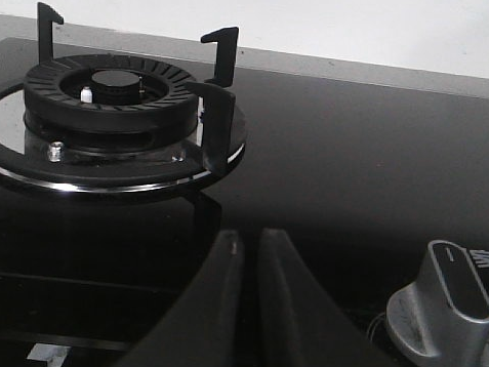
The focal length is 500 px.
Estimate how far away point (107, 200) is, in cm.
26.2
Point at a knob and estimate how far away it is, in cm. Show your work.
Position in the image: (441, 317)
Edges: (419, 365), (480, 280)
Apparent size = sqrt((480 - 419)^2 + (365 - 280)^2) = 105 px
Physical size: about 3.8 cm
Depth = focal length * physical size / apparent size = 500 * 3.8 / 105 = 18.1 cm
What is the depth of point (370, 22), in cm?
57.6
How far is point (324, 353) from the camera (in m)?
0.07
